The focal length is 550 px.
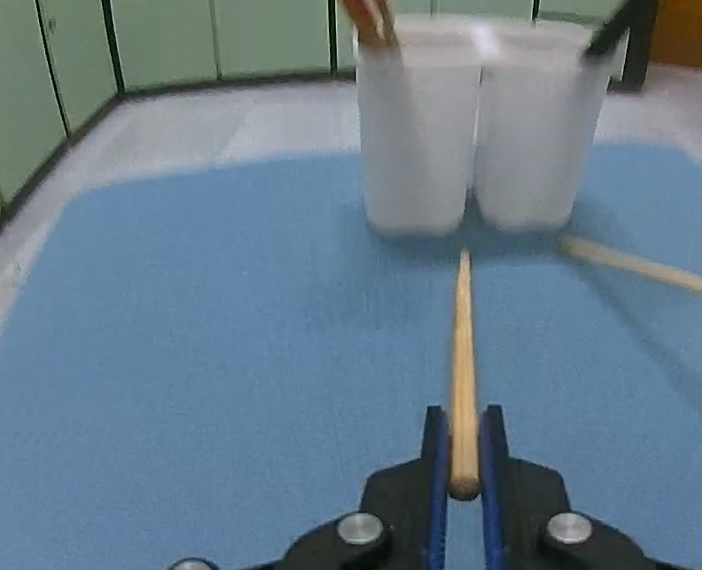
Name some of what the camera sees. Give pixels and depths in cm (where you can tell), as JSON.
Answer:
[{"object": "plain wooden chopstick", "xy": [462, 360]}, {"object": "blue mat", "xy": [194, 351], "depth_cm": 28.3}]

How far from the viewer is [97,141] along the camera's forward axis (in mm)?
1797

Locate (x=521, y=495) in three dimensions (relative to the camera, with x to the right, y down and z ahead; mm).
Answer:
(27, 34, 80)

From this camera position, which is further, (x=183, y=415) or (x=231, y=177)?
(x=231, y=177)

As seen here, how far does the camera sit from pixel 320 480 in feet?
0.718

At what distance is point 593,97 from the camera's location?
279mm

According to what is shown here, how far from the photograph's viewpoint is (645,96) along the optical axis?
184.0 cm

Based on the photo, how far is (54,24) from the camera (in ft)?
5.048

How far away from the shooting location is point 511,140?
299 mm

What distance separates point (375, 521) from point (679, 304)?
0.275 metres

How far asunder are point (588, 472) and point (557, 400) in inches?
1.63

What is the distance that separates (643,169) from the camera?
399 millimetres

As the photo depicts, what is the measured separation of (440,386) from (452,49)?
197 millimetres

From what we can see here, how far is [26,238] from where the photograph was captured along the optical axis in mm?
1361

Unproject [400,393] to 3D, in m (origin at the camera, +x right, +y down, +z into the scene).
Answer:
(0.022, 0.050, 0.250)

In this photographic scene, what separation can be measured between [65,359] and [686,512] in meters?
0.328

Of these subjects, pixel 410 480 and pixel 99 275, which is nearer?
pixel 410 480

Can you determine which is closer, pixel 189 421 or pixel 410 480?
pixel 410 480
